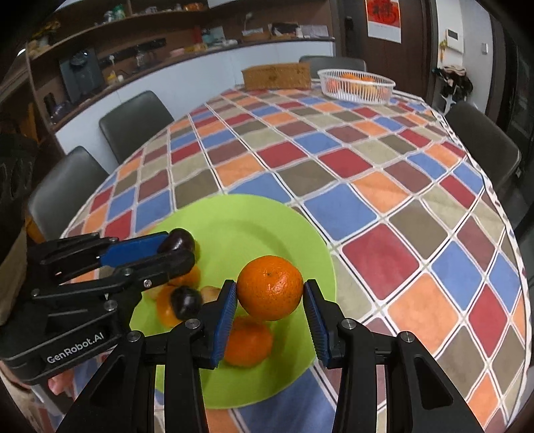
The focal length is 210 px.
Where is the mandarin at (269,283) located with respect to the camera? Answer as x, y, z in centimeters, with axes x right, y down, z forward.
(0.0, 2.9, 11.0)

